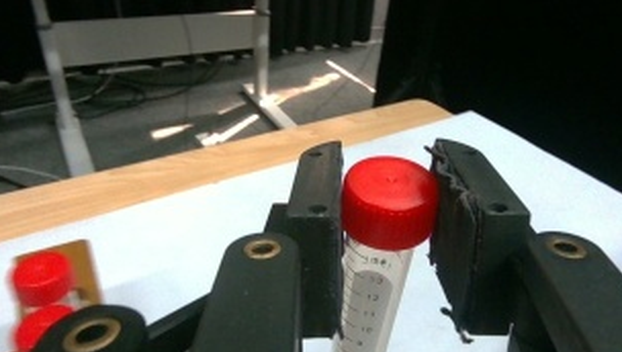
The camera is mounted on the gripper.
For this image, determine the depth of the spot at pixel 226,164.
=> 51.9 cm
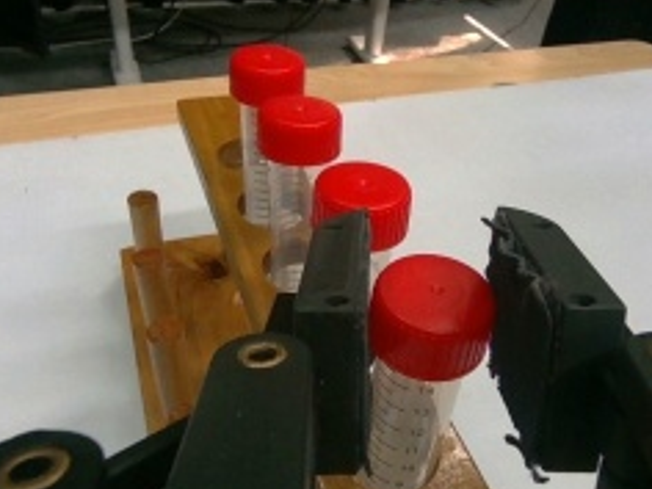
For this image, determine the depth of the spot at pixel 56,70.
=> 172.3 cm
